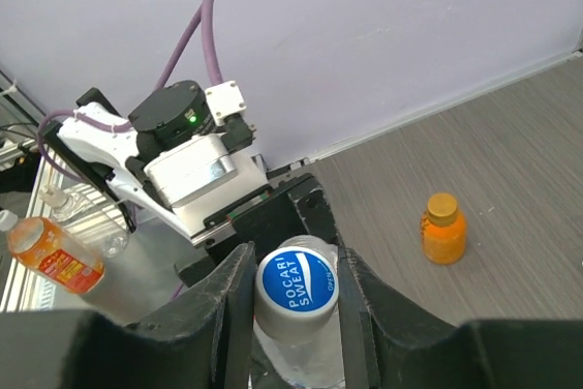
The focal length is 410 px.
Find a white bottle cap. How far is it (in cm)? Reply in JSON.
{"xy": [297, 286], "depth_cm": 12.7}
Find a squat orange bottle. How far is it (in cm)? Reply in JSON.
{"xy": [443, 221], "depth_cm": 52.8}
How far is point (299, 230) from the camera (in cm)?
25.0
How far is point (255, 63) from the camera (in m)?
0.698
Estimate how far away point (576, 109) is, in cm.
70.2
